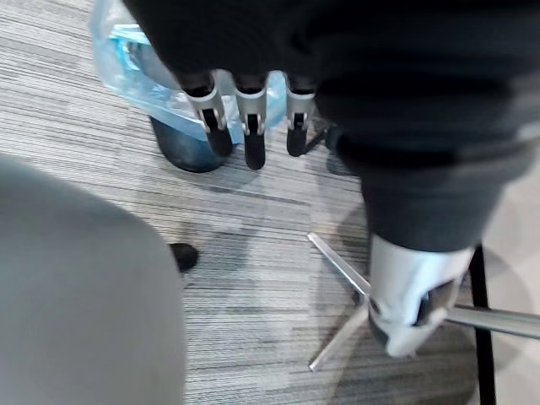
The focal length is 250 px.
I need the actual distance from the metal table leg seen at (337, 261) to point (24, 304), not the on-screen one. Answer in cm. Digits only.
58.3

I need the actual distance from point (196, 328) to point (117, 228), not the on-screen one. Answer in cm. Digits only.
42.3

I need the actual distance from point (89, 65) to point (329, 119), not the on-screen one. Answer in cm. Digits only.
67.1

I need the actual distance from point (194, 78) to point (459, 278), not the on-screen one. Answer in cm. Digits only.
10.8

